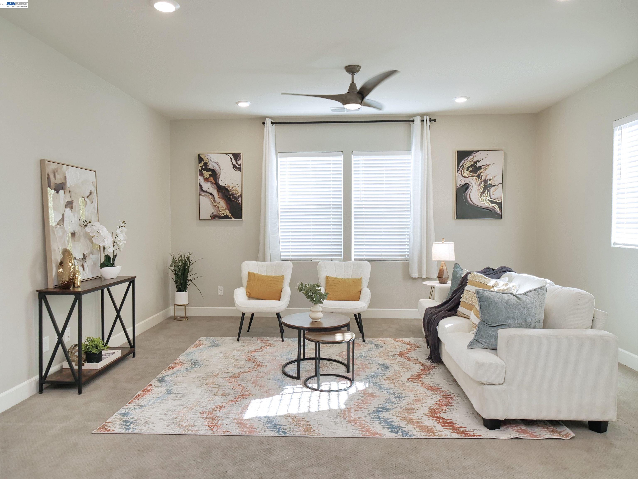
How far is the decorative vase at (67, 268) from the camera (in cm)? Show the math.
Opposite edges: (67, 248), (65, 289)
Actual size: about 32.1 cm
Size in the image = sqrt((67 - 65)^2 + (289 - 248)^2) = 41 px
Focal length: about 440 px
Distance = focal length * actual size / size in the image = 440 * 32.1 / 41 = 344.5 cm
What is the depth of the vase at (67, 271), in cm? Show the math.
Opposite edges: (67, 248), (65, 289)
Actual size: about 32.2 cm
Size in the image = sqrt((67 - 65)^2 + (289 - 248)^2) = 41 px
Distance = focal length * actual size / size in the image = 440 * 32.2 / 41 = 345.6 cm
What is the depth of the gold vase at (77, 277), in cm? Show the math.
Opposite edges: (77, 265), (76, 287)
Actual size: about 18.3 cm
Size in the image = sqrt((77 - 76)^2 + (287 - 265)^2) = 22 px
Distance = focal length * actual size / size in the image = 440 * 18.3 / 22 = 366.0 cm
